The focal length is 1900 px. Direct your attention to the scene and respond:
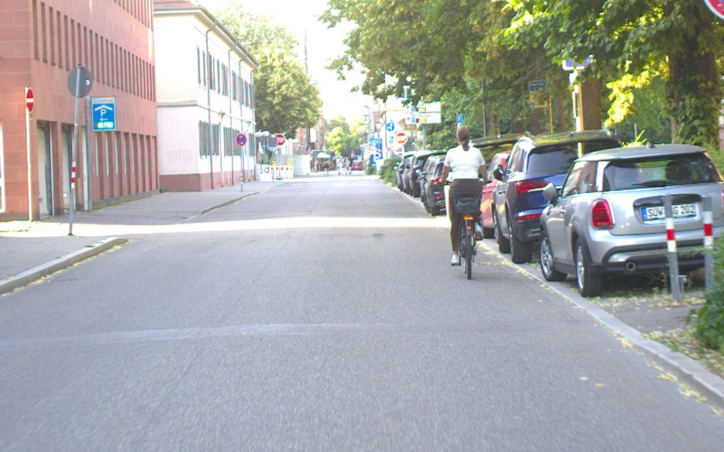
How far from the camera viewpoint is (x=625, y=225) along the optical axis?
1828cm

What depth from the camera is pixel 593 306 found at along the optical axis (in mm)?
18257

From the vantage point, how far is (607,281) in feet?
60.8

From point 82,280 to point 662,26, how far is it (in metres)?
12.8

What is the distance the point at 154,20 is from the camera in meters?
75.0

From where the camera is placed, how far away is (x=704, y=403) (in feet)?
37.6

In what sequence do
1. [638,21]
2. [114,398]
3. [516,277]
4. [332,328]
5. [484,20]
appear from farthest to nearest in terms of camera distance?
[484,20], [638,21], [516,277], [332,328], [114,398]

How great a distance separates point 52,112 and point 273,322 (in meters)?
29.8

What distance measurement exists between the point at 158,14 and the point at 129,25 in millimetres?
11074

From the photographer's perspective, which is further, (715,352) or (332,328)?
(332,328)

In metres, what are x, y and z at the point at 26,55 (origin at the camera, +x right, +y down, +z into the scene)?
(-8.14, -4.10, 46.14)

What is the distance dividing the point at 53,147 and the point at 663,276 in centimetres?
3007

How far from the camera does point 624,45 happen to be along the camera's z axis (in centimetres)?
3532

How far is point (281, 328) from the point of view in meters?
16.4

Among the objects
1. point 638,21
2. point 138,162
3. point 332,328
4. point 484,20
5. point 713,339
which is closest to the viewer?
point 713,339

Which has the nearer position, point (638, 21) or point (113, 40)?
point (638, 21)

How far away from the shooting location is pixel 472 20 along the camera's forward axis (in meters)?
50.8

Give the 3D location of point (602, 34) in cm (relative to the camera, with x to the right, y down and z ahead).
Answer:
(453, -359, 3582)

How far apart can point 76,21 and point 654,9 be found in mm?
21866

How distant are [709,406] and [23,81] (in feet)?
120

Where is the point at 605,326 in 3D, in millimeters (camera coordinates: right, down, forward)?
(2082, 853, 16313)

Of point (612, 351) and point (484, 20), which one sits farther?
point (484, 20)

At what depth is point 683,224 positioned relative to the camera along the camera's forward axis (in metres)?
16.3
